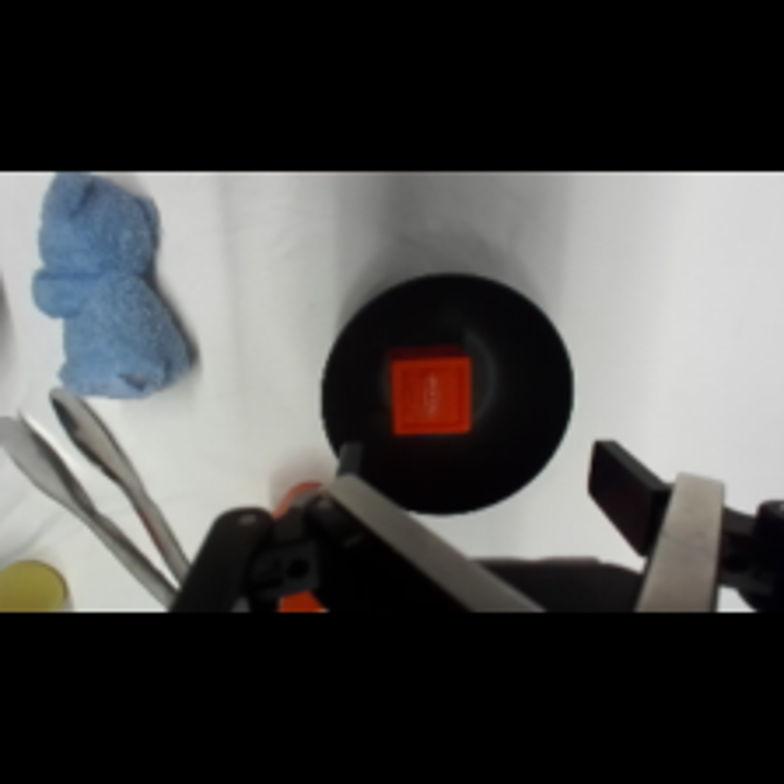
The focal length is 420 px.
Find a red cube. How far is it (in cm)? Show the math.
Position in the image: (432, 393)
Edge pixels: (390, 393), (470, 393)
Apparent span = 470 - 390 = 80 px
Actual span ≈ 5.7 cm
Distance from the camera = focal length * actual span / apparent span = 420 * 5.7 / 80 = 29.9 cm
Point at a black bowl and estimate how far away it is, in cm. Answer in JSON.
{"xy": [526, 358], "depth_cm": 31.9}
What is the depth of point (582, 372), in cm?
35.0
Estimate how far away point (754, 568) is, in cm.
9.9
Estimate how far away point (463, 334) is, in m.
0.34
